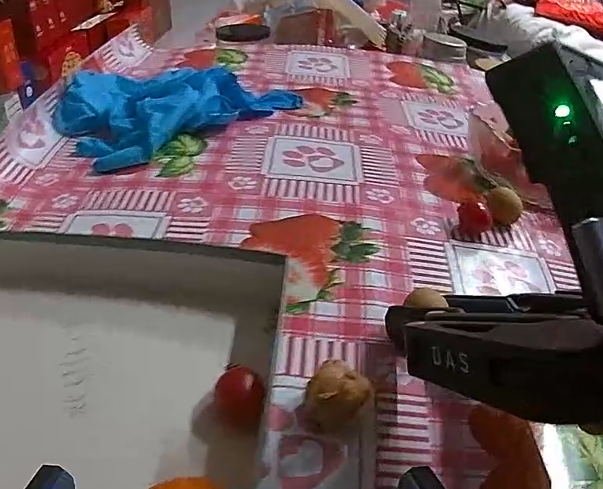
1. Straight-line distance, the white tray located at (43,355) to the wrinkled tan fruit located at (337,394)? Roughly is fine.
approximately 145mm
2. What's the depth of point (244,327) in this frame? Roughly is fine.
approximately 235mm
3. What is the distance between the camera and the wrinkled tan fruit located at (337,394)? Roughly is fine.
approximately 189mm
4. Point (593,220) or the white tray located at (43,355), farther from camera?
the white tray located at (43,355)
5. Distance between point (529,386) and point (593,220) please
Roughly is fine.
approximately 46mm
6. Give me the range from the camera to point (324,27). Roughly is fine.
approximately 770mm
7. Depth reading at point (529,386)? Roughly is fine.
approximately 113mm
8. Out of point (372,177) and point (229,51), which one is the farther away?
point (229,51)
